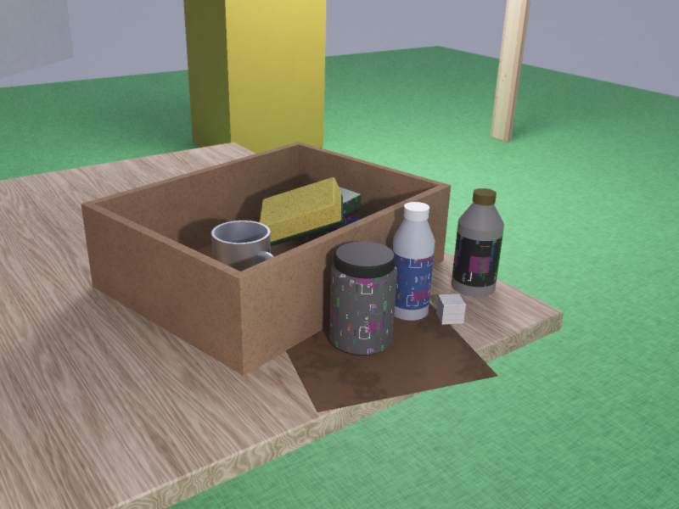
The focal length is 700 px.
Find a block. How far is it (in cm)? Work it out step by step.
Position in the image: (451, 309)
Opposite edges: (450, 295), (451, 323)
Apparent span = sqrt((451 - 450)^2 + (323 - 295)^2) = 28 px
Actual span ≈ 3.6 cm
Depth = focal length * actual span / apparent span = 700 * 3.6 / 28 = 90.0 cm
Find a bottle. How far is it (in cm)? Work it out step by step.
Position in the image: (413, 262)
Opposite edges: (414, 202), (414, 319)
Apparent span = 319 - 202 = 117 px
Actual span ≈ 14.9 cm
Depth = focal length * actual span / apparent span = 700 * 14.9 / 117 = 89.1 cm
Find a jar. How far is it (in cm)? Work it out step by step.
Position in the image: (362, 298)
Opposite edges: (361, 355), (365, 242)
Apparent span = sqrt((365 - 361)^2 + (355 - 242)^2) = 113 px
Actual span ≈ 13.0 cm
Depth = focal length * actual span / apparent span = 700 * 13.0 / 113 = 80.5 cm
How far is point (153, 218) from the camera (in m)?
0.969
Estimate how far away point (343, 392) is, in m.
0.743
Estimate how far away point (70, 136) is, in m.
3.779
